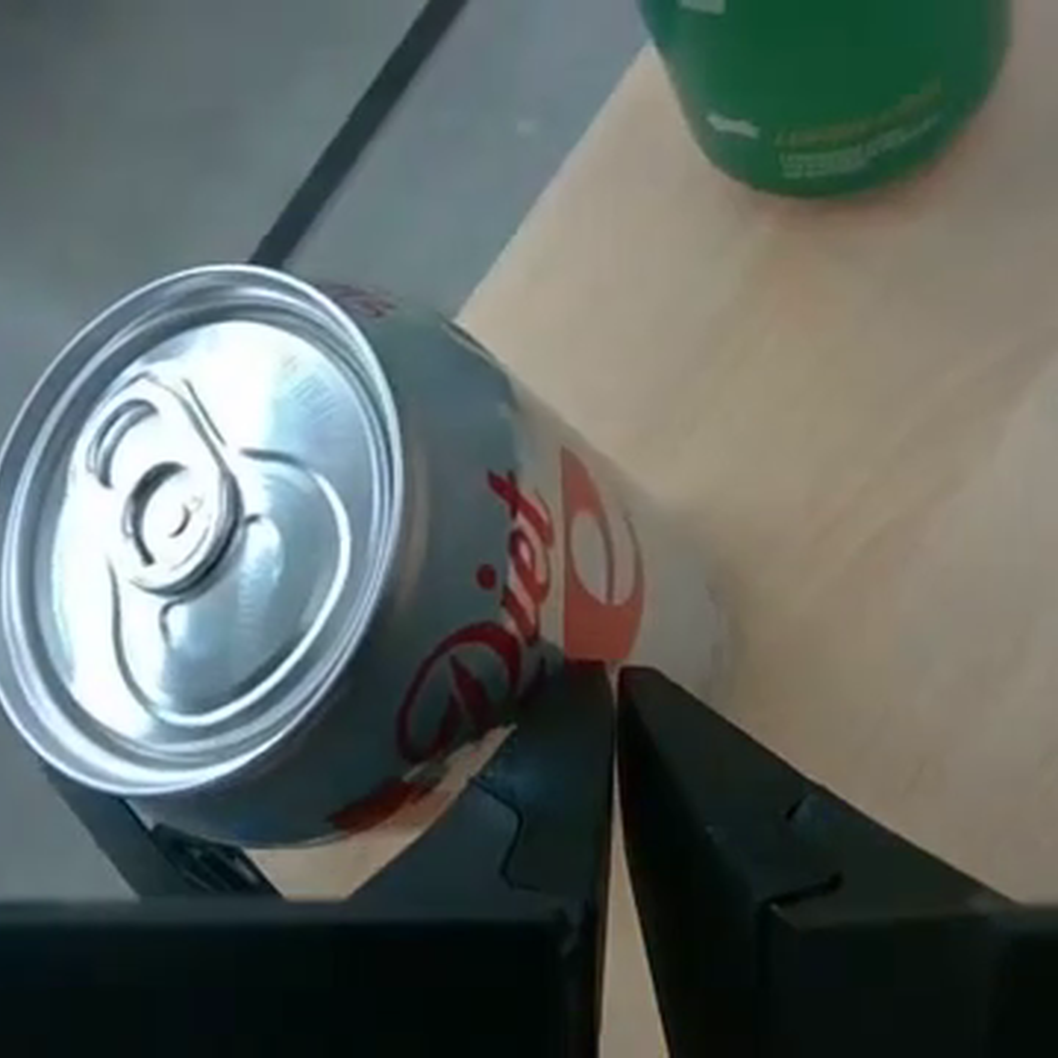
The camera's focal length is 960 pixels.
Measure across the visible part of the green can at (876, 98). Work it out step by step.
True size ≈ 5.6 cm
Edge pixels: (680, 98), (983, 98)
Size in pixels = 983 - 680 = 303 px
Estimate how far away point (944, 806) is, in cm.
16.9
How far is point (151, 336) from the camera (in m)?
0.111
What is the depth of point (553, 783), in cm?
7.4
